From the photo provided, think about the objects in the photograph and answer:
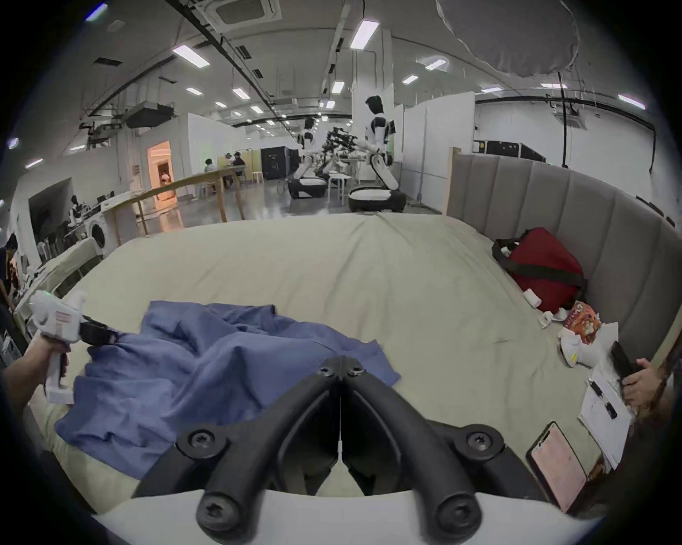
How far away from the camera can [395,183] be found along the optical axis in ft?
7.453

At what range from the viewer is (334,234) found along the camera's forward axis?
704 millimetres

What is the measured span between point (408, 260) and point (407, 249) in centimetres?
7.2

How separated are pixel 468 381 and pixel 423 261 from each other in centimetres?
35.3

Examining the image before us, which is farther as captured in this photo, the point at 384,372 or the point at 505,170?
the point at 505,170

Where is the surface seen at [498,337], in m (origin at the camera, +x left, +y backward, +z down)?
(-0.287, -0.284, 0.118)

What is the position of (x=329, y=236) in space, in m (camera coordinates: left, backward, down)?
(0.041, -0.682, -0.125)

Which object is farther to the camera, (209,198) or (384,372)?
(209,198)

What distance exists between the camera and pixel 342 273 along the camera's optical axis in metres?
0.474

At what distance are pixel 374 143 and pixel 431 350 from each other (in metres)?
2.310

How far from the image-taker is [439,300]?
15.05 inches

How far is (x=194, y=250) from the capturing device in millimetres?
617

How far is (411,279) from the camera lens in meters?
0.447

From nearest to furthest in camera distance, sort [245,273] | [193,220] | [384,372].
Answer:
[384,372] → [245,273] → [193,220]

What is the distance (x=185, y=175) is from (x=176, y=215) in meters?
2.343

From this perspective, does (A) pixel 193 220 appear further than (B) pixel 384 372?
Yes

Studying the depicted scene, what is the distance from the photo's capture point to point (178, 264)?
52.5cm

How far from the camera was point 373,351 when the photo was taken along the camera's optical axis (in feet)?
0.879

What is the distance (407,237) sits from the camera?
26.65 inches

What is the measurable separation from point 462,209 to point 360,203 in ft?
5.191

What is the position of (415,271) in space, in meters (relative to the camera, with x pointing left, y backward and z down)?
(-0.184, -0.478, -0.004)

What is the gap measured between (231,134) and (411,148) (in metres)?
7.316

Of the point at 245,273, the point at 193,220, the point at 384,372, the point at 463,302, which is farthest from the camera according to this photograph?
the point at 193,220
